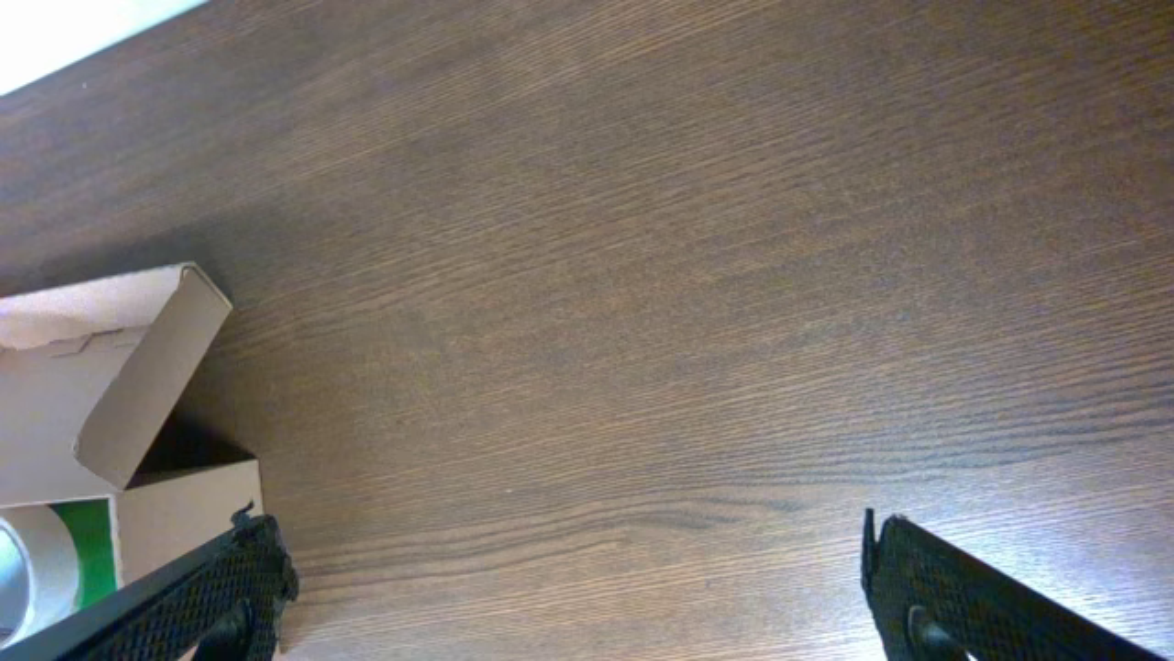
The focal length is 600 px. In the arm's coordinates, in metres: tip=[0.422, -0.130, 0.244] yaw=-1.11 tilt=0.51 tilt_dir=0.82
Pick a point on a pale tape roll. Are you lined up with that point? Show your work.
Pale tape roll: pixel (33, 526)
Where the gripper would land: (669, 408)
Gap right in the image ≈ -0.369 m
Gap up in the image ≈ -0.073 m
Image right, in the arm's axes = (cos(yaw), sin(yaw)) = (cos(-1.11), sin(-1.11)) = (0.445, -0.896)
Image up, in the arm's axes = (-sin(yaw), cos(yaw)) = (0.896, 0.445)
Move = gap right * image right + gap up * image up = -0.369 * (0.445, -0.896) + (-0.073) * (0.896, 0.445) = (-0.230, 0.298) m
Target = tip + move = (0.422, -0.130) + (-0.230, 0.298) = (0.192, 0.168) m
Distance to move = sqrt((-0.230)^2 + 0.298^2) = 0.376 m
Lined up (within 0.02 m)? 0.376 >= 0.02, so no
